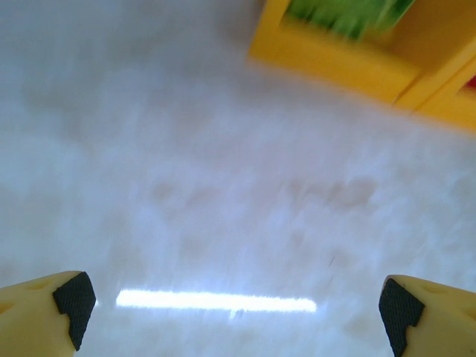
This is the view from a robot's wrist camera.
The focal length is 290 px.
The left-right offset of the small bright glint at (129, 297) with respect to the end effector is 3 inches left.
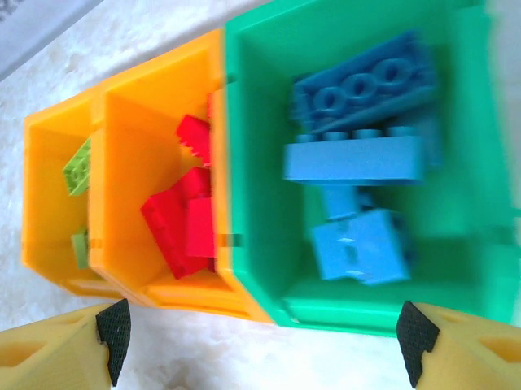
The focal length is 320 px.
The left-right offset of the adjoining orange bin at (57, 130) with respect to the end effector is 8 inches left.
